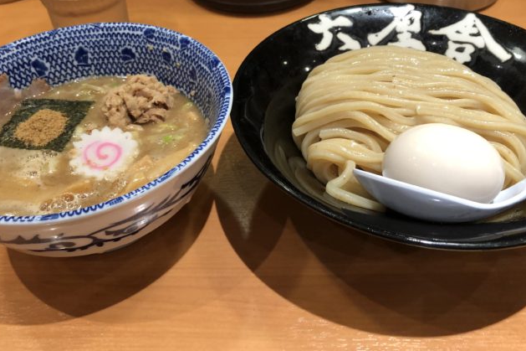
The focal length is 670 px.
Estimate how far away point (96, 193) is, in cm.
31.6
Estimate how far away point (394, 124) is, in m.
0.35
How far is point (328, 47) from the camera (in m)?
0.40
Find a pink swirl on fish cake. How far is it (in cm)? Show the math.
Pixel: (102, 154)
Opposite edges: (84, 157), (123, 151)
Span in the image = √((123 - 84)² + (157 - 151)²) = 39 px
Actual span ≈ 2.0 cm
Depth = focal length × actual span / span in the image = 670 × 2.0 / 39 = 34.4 cm
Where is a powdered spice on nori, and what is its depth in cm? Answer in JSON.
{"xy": [33, 122], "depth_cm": 35.6}
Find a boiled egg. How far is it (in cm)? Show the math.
Pixel: (446, 162)
Opposite edges: (387, 147), (504, 175)
Span in the image = √((504 - 387)² + (175 - 147)²) = 120 px
Actual span ≈ 5.5 cm
Depth = focal length × actual span / span in the image = 670 × 5.5 / 120 = 30.7 cm
